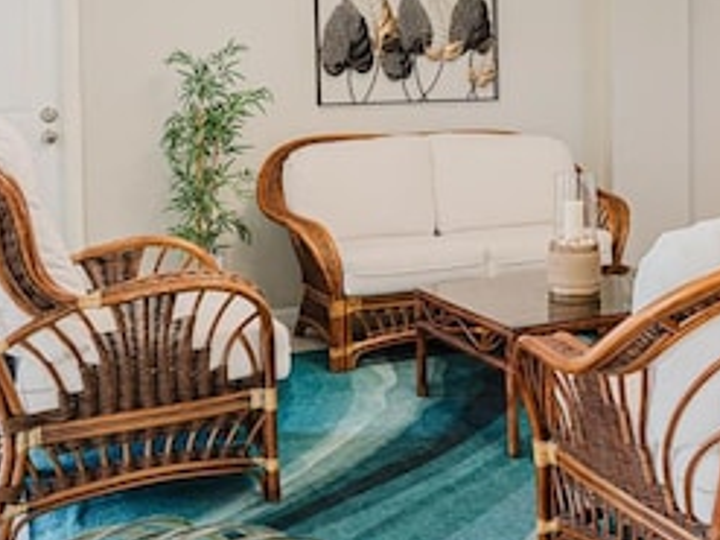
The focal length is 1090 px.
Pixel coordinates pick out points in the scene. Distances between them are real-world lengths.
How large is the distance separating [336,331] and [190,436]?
1.49 metres

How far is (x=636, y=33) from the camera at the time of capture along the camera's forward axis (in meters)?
5.85

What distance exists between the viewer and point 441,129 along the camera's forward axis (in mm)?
5749

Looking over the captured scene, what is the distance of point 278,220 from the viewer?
5.02m

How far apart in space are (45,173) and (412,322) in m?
1.81

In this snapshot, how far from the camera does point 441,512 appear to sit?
3137 mm

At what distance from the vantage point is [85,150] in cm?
523

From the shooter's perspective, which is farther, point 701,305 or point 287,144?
point 287,144

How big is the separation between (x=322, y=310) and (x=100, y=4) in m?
1.72

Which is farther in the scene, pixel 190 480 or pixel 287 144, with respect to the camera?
pixel 287 144

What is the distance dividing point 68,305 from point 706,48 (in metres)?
4.47

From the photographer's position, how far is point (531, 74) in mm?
5892

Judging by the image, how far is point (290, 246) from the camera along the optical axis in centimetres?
564

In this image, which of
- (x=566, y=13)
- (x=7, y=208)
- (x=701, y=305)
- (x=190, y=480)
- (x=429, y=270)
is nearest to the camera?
(x=701, y=305)

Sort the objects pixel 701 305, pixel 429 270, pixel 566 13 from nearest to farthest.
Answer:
pixel 701 305
pixel 429 270
pixel 566 13

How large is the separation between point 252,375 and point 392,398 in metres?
1.07

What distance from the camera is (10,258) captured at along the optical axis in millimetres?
3009

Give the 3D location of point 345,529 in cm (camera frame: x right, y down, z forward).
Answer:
(-2, 68, 308)

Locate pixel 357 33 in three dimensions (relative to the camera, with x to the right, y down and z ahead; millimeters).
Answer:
(-13, -1201, 5544)

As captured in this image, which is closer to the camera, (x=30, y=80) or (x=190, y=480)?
(x=190, y=480)

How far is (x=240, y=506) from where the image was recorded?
10.8 ft

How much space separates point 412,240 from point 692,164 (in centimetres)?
218

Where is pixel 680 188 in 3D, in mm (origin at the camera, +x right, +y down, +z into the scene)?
(1851, -459, 6111)
